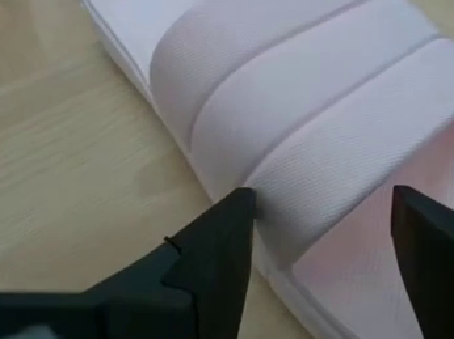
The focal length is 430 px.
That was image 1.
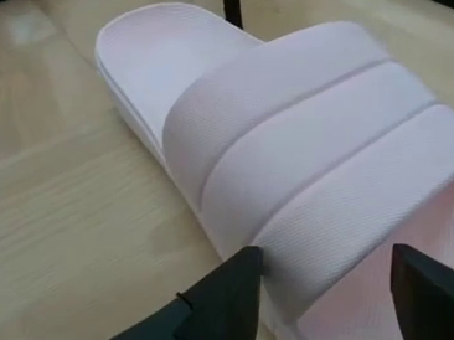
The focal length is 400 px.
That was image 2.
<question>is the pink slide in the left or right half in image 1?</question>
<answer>Right</answer>
